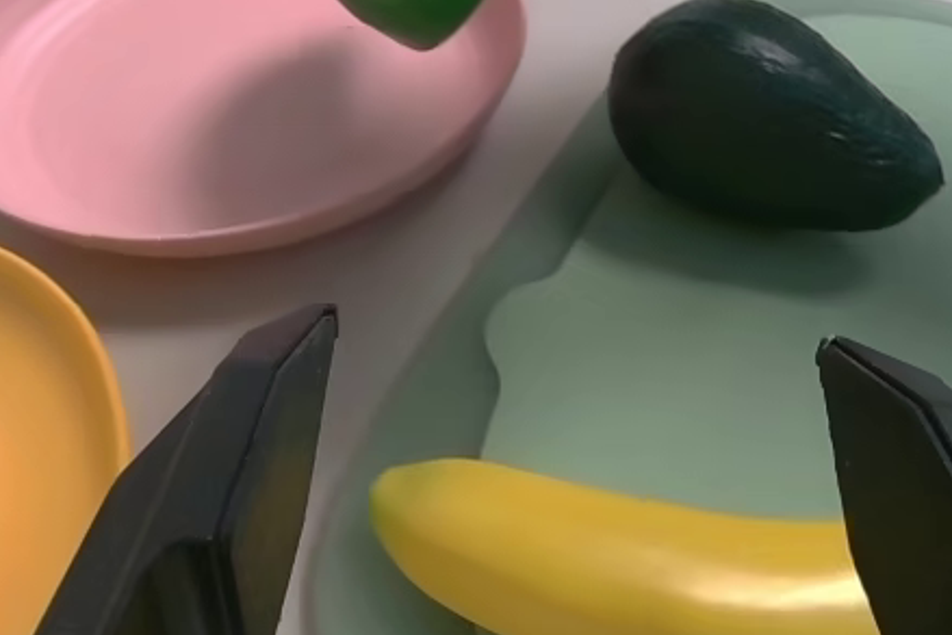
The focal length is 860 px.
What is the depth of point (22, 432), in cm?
22.4
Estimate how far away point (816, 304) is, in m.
0.25
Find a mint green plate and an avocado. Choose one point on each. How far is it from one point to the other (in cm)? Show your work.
Mint green plate: at (645, 330), depth ≈ 24.4 cm
Avocado: at (740, 113), depth ≈ 23.1 cm
Difference in the image plane ≈ 6.4 cm
Depth difference = 24.4 − 23.1 = 1.3 cm
Total distance = √(difference in the image plane² + depth difference²) = √(6.4² + 1.3²) = 6.5 cm
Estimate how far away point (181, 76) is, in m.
0.31
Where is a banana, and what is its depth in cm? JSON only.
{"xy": [688, 605], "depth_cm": 15.2}
